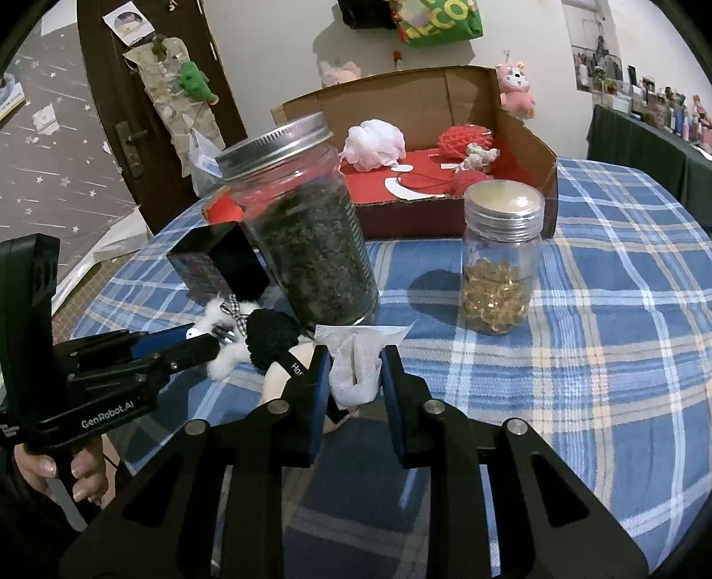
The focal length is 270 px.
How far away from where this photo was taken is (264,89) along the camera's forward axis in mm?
1139

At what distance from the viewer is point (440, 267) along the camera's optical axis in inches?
7.67

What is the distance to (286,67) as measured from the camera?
3.379 feet

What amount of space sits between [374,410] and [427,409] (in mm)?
64

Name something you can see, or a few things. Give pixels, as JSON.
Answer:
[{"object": "white gauze pouch", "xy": [356, 370]}]

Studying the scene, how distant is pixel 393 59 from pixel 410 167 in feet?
3.20

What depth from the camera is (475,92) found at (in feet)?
1.00

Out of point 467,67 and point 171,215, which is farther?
point 171,215

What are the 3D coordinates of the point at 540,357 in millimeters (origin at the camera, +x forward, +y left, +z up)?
(122, -102, -40)

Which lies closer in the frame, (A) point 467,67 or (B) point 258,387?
(B) point 258,387

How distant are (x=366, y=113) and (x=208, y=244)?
0.34m

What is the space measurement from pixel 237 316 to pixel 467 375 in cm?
15.6

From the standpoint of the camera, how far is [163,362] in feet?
0.41

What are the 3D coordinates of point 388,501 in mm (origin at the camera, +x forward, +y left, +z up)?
(92, -15, -95)

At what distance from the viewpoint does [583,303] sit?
13.4 centimetres

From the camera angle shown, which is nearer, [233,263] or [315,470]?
[315,470]

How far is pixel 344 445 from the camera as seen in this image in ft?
0.39

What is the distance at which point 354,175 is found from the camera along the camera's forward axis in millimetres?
379
